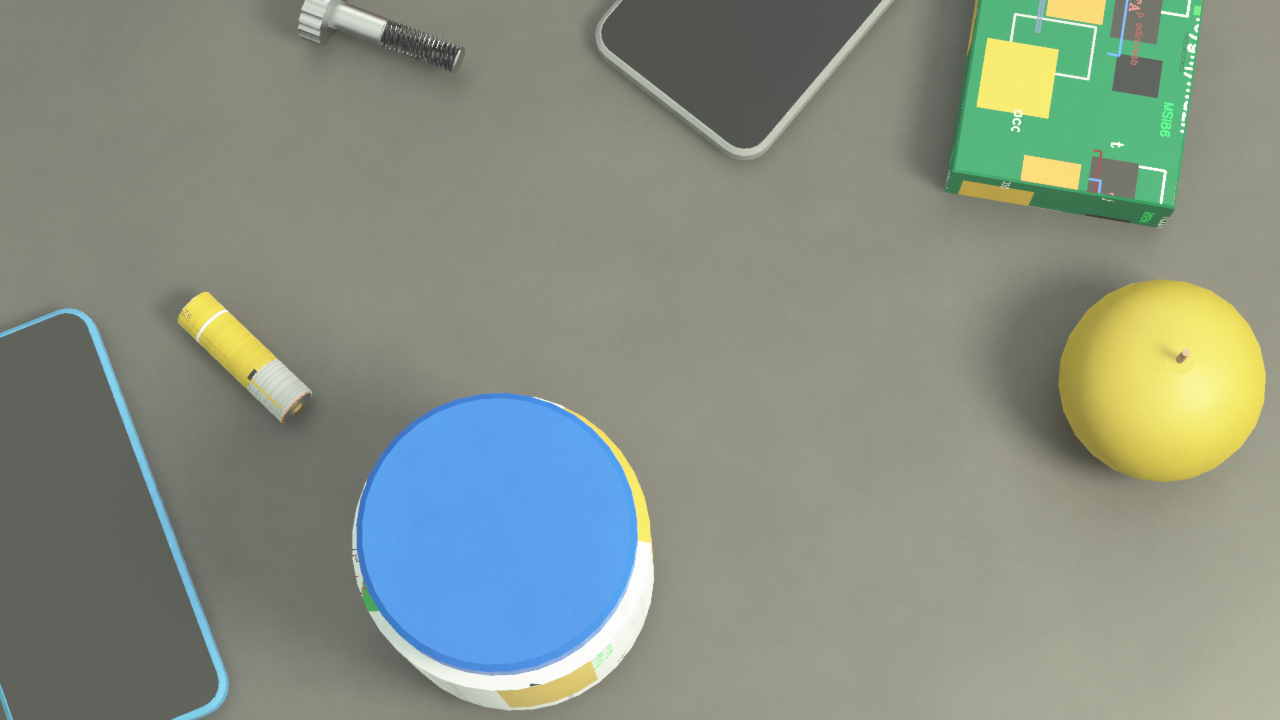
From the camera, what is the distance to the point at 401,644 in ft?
2.359

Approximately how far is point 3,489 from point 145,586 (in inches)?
2.28

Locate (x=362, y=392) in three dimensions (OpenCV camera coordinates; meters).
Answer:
(-0.093, 0.011, 0.817)

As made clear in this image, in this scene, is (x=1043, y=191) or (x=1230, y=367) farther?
(x=1043, y=191)

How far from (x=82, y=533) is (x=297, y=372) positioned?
0.088m

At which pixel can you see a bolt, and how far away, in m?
(375, 31), 0.828 m

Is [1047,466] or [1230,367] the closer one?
[1230,367]

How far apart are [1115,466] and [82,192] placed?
0.358 m

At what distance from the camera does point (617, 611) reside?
28.29 inches

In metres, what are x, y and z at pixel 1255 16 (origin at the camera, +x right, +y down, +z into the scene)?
(0.211, -0.118, 0.840)

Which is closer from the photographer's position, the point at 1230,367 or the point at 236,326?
the point at 1230,367

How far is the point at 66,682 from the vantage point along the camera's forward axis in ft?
2.588

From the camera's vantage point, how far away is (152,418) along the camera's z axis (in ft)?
2.678

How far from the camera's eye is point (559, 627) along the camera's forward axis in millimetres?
701

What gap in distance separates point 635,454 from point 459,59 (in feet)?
0.482

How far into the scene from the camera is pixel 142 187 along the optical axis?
32.84 inches

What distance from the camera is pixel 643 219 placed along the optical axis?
32.61 inches

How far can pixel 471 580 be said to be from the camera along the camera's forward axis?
27.74 inches

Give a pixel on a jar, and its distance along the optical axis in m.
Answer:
(505, 550), 0.706 m
